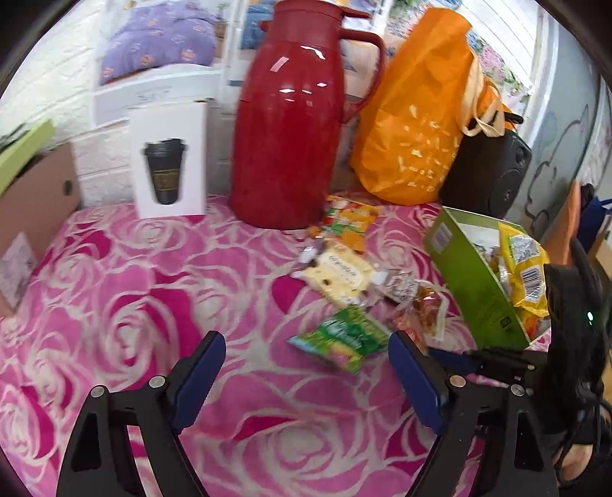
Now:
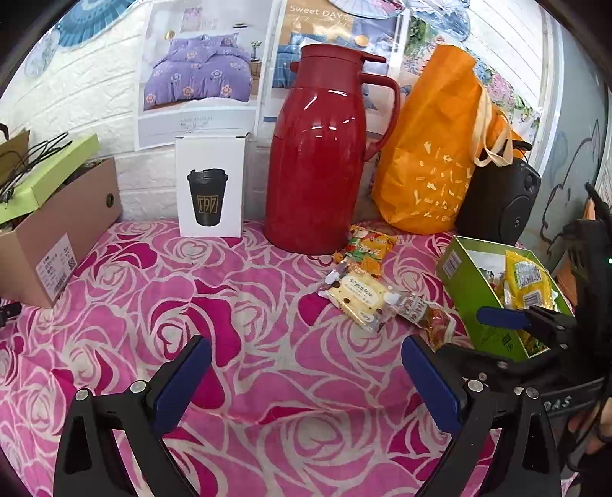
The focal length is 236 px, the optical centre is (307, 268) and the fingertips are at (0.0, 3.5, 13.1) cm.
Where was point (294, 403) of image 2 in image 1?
[272, 411]
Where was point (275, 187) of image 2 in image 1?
[241, 156]
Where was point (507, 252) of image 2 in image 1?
[501, 225]
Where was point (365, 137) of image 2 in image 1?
[343, 100]
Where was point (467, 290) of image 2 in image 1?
[459, 266]
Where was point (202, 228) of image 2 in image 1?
[161, 207]
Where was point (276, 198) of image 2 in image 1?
[243, 168]
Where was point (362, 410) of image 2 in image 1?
[351, 415]
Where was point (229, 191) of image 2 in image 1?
[190, 163]
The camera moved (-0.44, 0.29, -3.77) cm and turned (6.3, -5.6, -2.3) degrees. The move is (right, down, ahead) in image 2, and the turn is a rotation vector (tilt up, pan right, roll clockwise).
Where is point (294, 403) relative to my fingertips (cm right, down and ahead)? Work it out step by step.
Match in image 1: (272, 411)
Lens distortion: noticeable, but triangulation still works here
Corrected for the turn = (272, 411) rotated by (-6.3, 5.6, 2.3) degrees = (287, 446)
Parallax in y = 446 − 403 = 43 px
Pixels from centre = 446 − 268 = 178 px
Depth = (focal length × move down − pixels from centre × move ahead) / parallax = (236 × 0.29 − 178 × (-3.77)) / 43 = (68.44 − (-671.06)) / 43 = 739.5 / 43 = 17.2 cm
Right of the camera ≈ -1.1 cm
Down from the camera ≈ 11.1 cm
Offset = (right, down, depth) − fingertips = (-1.1, 11.1, 17.2) − (0.0, 3.5, 13.1) = (-1.1, 7.6, 4.1) cm
Would the fingertips close on that exact spot? no
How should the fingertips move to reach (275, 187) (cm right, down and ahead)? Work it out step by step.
Match in image 1: (241, 156)
Lens distortion: too large to triangulate
Estimated depth ≈ 29.9 cm
Right of the camera ≈ -4.2 cm
Down from the camera ≈ -10.8 cm
Offset = (right, down, depth) − fingertips = (-4.2, -10.8, 29.9) − (0.0, 3.5, 13.1) = (-4.2, -14.3, 16.8) cm
Would the fingertips close on that exact spot? no
